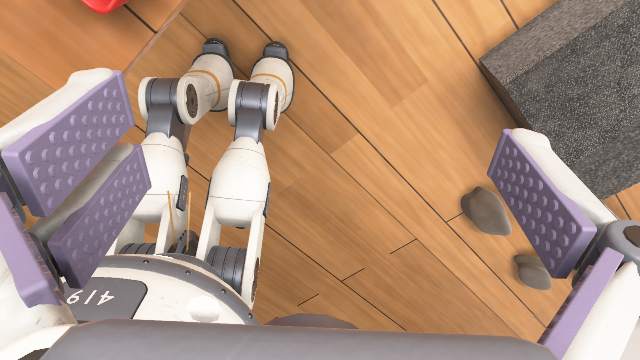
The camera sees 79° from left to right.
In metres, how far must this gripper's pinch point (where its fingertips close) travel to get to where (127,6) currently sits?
0.257

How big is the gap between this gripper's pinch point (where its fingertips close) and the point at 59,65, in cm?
30.9

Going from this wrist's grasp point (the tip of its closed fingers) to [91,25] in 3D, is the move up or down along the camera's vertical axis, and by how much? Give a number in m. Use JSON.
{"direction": "up", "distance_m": 0.111}

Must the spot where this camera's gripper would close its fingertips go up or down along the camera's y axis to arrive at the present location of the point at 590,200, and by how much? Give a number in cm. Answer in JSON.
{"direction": "down", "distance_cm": 1.8}

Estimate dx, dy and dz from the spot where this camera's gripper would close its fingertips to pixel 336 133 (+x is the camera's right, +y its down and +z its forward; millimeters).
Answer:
(54, -137, 1120)

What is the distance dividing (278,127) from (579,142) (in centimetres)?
85.1

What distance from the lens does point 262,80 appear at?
88.7cm

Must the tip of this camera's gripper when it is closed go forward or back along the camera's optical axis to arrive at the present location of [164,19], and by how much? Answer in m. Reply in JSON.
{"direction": "forward", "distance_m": 0.175}

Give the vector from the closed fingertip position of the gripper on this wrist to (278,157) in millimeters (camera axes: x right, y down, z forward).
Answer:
(-139, -63, 1178)

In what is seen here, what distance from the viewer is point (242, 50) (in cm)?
110.0

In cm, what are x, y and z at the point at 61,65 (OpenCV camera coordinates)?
(-22.0, -9.8, 33.1)

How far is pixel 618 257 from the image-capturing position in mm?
82

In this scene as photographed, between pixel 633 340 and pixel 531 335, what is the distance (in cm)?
41.2

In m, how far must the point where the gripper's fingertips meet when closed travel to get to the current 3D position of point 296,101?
1.083

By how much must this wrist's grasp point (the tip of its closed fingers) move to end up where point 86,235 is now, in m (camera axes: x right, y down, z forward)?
(-0.062, 0.028, -0.028)

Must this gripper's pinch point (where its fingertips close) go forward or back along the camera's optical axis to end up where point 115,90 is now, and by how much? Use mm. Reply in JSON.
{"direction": "back", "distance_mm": 18}

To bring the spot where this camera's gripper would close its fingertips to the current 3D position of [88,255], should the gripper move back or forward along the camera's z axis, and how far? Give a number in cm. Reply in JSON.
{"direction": "back", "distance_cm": 2.5}

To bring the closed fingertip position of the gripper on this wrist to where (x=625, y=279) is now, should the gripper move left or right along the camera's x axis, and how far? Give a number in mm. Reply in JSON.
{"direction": "right", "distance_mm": 62}

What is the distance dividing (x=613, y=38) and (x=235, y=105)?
847 mm

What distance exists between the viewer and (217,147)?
1.291 meters
